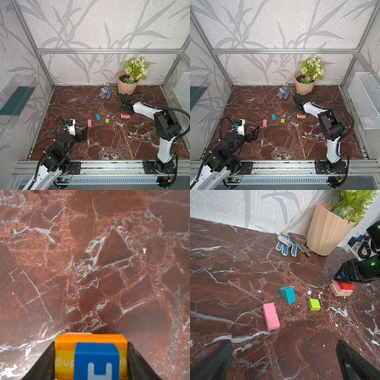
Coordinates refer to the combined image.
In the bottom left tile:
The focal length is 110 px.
What is the distance that the fingertips are from the orange block at (90, 339)? No need to be exact. Write numbers in words.
one centimetre
